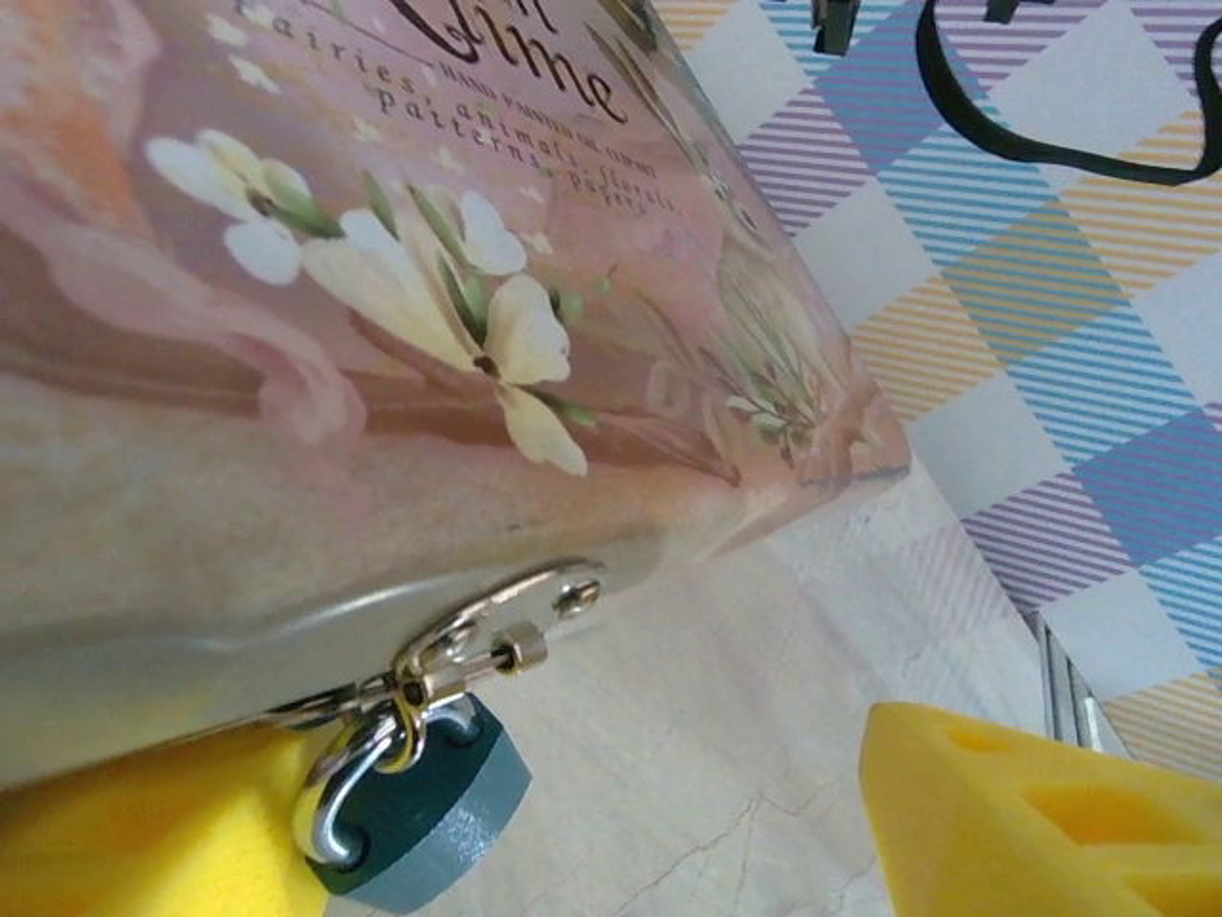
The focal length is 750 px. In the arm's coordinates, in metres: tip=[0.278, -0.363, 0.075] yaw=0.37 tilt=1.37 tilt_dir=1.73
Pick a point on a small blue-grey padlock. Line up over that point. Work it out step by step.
Small blue-grey padlock: at (411, 812)
Where the gripper would land: (363, 858)
Gap right in the image ≈ -0.020 m (measured in the arm's xy plane; from this camera angle, the point appears right of the landing spot)
Gap up in the image ≈ -0.010 m (measured in the arm's xy plane; from this camera angle, the point appears above the landing spot)
Image right, in the arm's axes = (cos(yaw), sin(yaw)) = (cos(0.37), sin(0.37)) = (0.932, 0.362)
Image up, in the arm's axes = (-sin(yaw), cos(yaw)) = (-0.362, 0.932)
Move = gap right × image right + gap up × image up = -0.020 × (0.932, 0.362) + (-0.010) × (-0.362, 0.932) = (-0.015, -0.017) m
New position = tip + move = (0.278, -0.363) + (-0.015, -0.017) = (0.263, -0.380) m
Distance to move = √((-0.015)² + (-0.017)²) = 0.023 m
Lined up already (within 0.02 m)? 0.023 ≥ 0.02, so no
